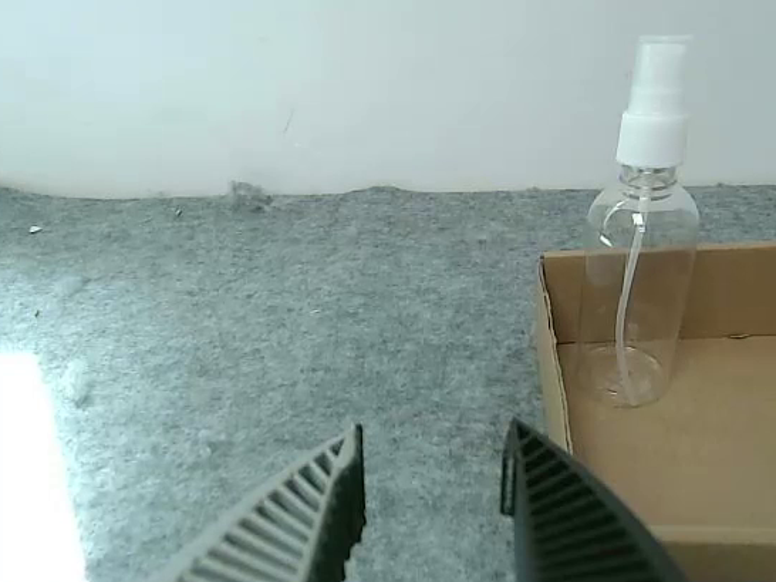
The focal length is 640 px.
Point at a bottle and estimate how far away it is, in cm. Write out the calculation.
Location: (641, 219)
Endpoints: (629, 406), (656, 37)
Size in pixels = √((656 − 629)² + (406 − 37)²) = 370 px
Actual size ≈ 17.2 cm
Distance = focal length × actual size ÷ size in pixels = 640 × 17.2 ÷ 370 = 29.8 cm
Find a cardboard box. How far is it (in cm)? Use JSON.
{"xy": [755, 468], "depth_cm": 29.0}
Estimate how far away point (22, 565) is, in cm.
27.4
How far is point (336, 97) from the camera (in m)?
0.55
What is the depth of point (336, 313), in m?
0.42
